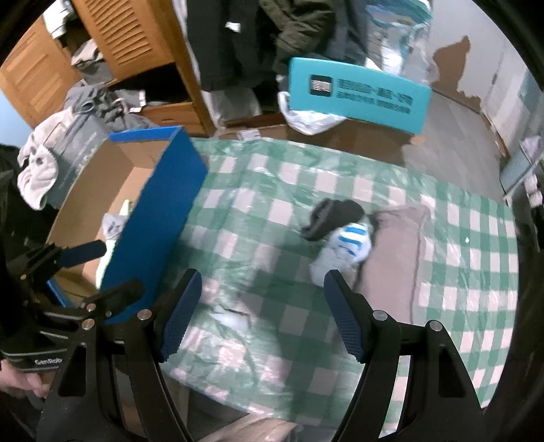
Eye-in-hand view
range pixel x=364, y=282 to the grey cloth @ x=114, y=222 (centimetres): 38.7
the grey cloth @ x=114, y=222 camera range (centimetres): 29.2
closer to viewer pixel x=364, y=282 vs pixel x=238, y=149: pixel x=364, y=282
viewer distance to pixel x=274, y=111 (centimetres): 77.8
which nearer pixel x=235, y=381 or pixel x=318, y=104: pixel x=235, y=381
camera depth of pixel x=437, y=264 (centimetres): 23.2
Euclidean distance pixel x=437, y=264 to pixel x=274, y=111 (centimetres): 78.0
